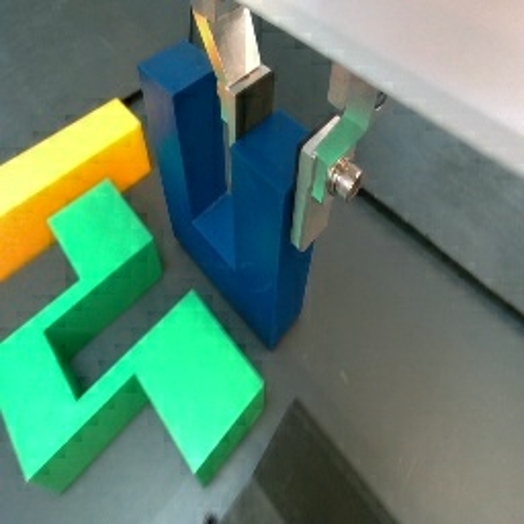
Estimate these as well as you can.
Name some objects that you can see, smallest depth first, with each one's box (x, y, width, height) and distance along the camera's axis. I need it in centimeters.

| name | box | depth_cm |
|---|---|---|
| green puzzle block | [0, 182, 264, 309] | 16.3 |
| yellow rectangular block | [0, 100, 151, 180] | 23.9 |

